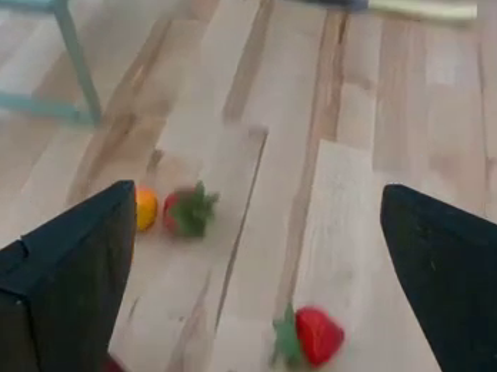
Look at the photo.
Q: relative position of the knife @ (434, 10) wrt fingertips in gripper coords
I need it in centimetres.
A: Right by 21.4 cm, up by 0.0 cm, forward by 39.5 cm
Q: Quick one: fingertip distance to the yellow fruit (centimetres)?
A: 22.8 cm
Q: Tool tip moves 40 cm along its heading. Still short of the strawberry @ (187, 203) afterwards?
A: No
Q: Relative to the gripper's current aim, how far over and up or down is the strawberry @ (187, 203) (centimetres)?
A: Left by 3.2 cm, down by 10.5 cm
